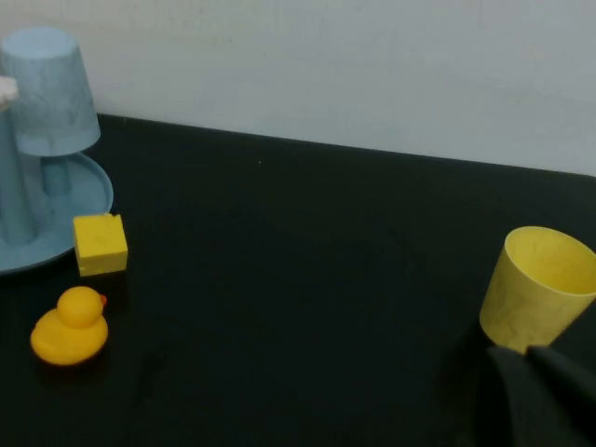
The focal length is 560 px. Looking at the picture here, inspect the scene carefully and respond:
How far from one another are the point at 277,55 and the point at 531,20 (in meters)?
0.23

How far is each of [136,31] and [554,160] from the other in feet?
1.45

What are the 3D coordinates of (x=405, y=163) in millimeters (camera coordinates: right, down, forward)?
(118, -69, 577)

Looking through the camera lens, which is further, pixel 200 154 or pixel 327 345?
pixel 200 154

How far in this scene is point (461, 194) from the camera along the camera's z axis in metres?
0.55

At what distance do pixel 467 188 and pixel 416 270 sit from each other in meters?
0.15

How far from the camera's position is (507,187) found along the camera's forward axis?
22.63 inches

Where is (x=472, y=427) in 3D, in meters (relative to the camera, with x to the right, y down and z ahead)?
(0.113, 0.123, 0.353)

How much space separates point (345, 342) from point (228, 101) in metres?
0.28

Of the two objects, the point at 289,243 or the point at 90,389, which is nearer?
the point at 90,389

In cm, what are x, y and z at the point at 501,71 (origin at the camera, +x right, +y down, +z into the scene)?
(20.0, -15.1, 53.7)

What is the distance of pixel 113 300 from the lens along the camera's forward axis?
37.6 centimetres

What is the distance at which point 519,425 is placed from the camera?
0.279 ft

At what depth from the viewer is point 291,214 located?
1.573 feet

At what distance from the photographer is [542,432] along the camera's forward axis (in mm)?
82

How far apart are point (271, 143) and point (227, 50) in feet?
0.32

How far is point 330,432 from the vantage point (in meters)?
0.33

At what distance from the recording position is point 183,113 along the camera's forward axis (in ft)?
1.83

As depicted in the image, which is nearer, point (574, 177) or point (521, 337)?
point (521, 337)

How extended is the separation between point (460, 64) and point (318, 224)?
0.21 metres

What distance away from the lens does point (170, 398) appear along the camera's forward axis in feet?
1.08
